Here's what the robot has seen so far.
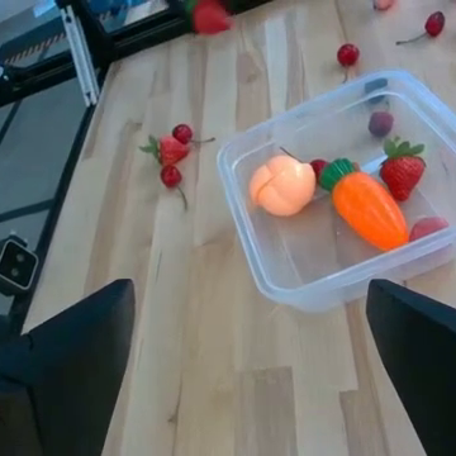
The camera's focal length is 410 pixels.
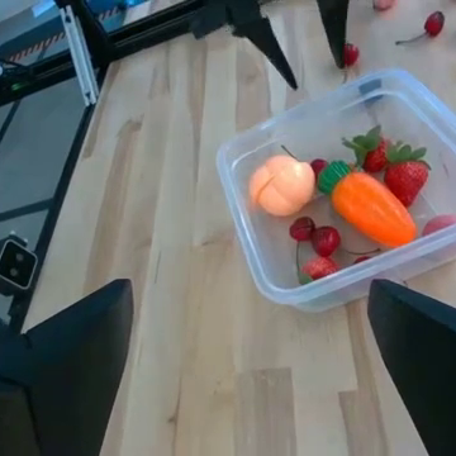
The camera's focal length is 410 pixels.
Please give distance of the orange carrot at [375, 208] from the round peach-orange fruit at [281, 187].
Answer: 0.076 m.
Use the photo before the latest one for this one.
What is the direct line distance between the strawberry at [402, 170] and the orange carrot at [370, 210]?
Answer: 0.047 m.
